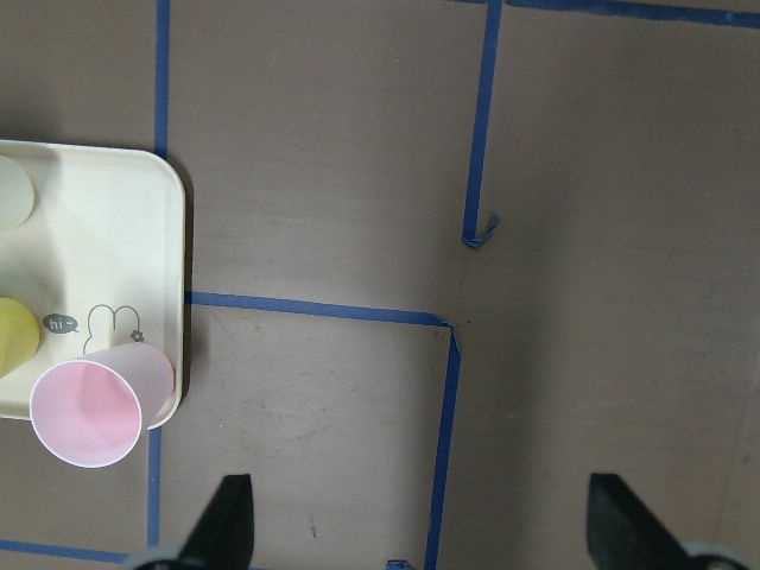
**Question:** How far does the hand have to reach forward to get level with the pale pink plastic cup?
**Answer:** For the fingertips to be even with the pale pink plastic cup, the arm must advance 25.7 centimetres.

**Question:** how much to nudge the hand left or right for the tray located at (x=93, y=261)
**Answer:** Compared with the fingertips, the tray sits off to the side by 24.4 centimetres left.

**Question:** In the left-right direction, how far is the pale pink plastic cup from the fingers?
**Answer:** The side offset from the fingertips to the pale pink plastic cup works out to 23.8 centimetres left.

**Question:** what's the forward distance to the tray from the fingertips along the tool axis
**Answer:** Depth-wise, along the approach, the tray lies in front of the fingers by 28.1 centimetres.

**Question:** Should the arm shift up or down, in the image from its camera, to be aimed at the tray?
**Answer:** In image space, the end effector points at the tray after moving up.

